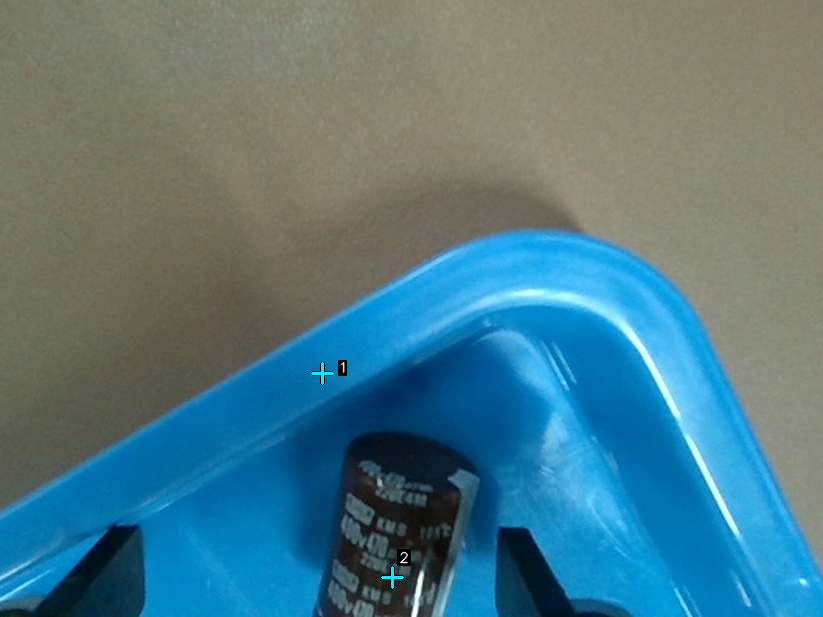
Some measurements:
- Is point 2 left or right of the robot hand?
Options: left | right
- right
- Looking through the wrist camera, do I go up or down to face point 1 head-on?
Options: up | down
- up
